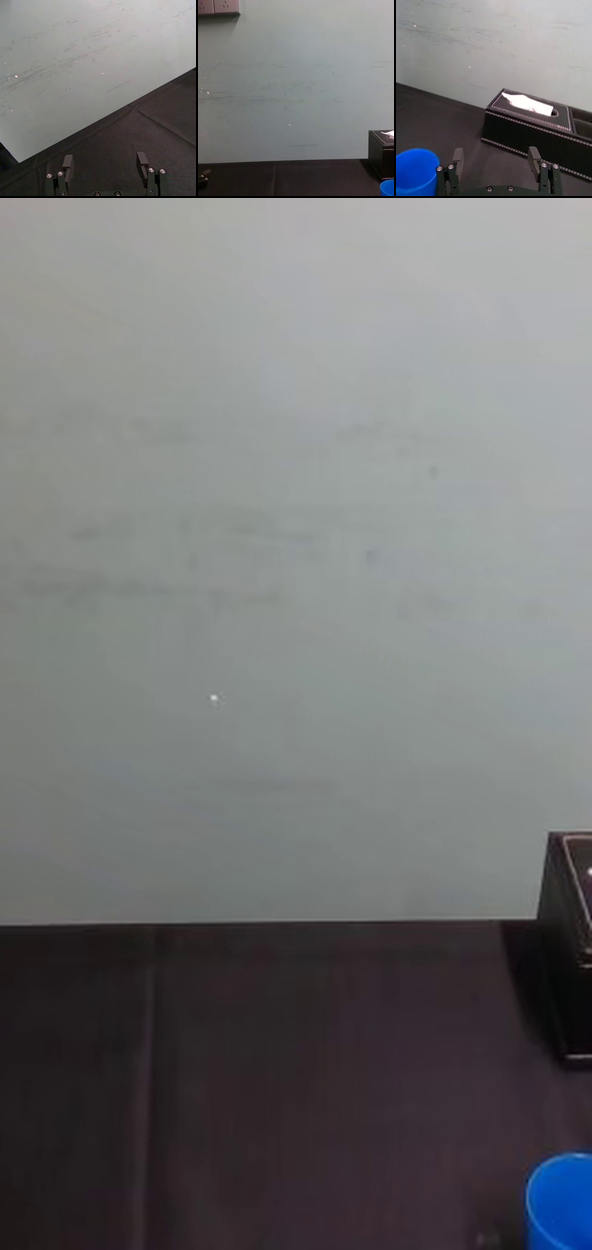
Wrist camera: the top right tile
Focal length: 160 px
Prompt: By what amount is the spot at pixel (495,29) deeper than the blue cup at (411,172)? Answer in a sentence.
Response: The spot at pixel (495,29) sits 439 mm further back.

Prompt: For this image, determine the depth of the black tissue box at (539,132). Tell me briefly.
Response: 315 mm or so.

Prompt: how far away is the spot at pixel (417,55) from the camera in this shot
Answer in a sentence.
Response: The depth is 840 mm.

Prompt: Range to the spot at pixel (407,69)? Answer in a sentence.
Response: I'd say 896 mm.

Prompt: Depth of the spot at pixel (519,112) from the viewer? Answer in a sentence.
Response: Its depth is about 336 mm.

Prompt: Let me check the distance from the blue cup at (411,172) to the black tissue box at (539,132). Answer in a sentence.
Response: I get 231 mm.

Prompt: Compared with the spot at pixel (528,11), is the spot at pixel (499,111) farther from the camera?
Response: No

